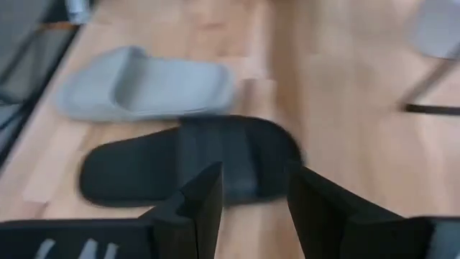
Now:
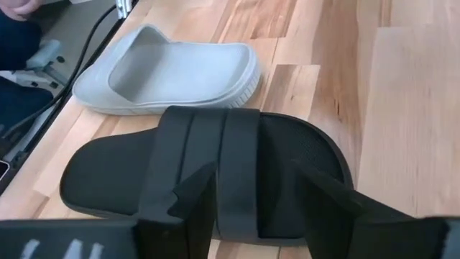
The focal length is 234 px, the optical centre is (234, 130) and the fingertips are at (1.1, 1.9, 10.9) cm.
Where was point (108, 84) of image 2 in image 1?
[109, 96]
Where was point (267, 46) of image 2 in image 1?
[233, 63]
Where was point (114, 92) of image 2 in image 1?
[112, 103]
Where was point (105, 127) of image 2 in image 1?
[94, 134]
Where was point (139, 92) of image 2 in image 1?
[132, 102]
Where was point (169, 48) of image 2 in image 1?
[150, 63]
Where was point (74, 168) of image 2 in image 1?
[87, 172]
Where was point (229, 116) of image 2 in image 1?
[226, 122]
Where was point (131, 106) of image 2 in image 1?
[125, 115]
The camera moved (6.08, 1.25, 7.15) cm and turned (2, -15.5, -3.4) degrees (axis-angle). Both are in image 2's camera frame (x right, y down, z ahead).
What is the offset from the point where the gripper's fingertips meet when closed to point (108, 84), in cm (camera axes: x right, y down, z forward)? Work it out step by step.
In image 1: (109, 96)
Lens distortion: small
Corrected for the turn = (109, 96) rotated by (-2, 15.5, 3.4) degrees = (184, 102)
Parallax in x = 184 − 108 = 76 px
Pixels from centre = 184 − 234 = -50 px
Depth = (focal length × move right − pixels from centre × move ahead) ÷ parallax = (234 × 6.08 − (-50) × 7.15) ÷ 76 = (1422.72 − (-357.5)) ÷ 76 = 1780.22 ÷ 76 = 23.4 cm
Right of the camera = (x − centre x) × depth ÷ focal length = (108 − 234) × 23.4 ÷ 234 = -12.6 cm
Down from the camera = (y − centre y) × depth ÷ focal length = (84 − 130) × 23.4 ÷ 234 = -4.6 cm
From the fingertips = (right, down, depth) − fingertips = (-12.6, -4.6, 23.4) − (1.1, 1.9, 10.9) = (-13.7, -6.5, 12.5) cm
Would the fingertips close on that exact spot? no
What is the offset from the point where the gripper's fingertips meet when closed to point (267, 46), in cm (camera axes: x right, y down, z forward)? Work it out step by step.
In image 1: (233, 63)
Lens distortion: small
Corrected for the turn = (233, 63) rotated by (-2, 15.5, 3.4) degrees = (301, 71)
Parallax in x = 301 − 267 = 34 px
Pixels from centre = 301 − 234 = 67 px
Depth = (focal length × move right − pixels from centre × move ahead) ÷ parallax = (234 × 6.08 − 67 × 7.15) ÷ 34 = (1422.72 − 479.05) ÷ 34 = 943.67 ÷ 34 = 27.8 cm
Right of the camera = (x − centre x) × depth ÷ focal length = (267 − 234) × 27.8 ÷ 234 = 3.9 cm
Down from the camera = (y − centre y) × depth ÷ focal length = (46 − 130) × 27.8 ÷ 234 = -10.0 cm
From the fingertips = (right, down, depth) − fingertips = (3.9, -10.0, 27.8) − (1.1, 1.9, 10.9) = (2.8, -11.9, 16.9) cm
Would the fingertips close on that exact spot? no
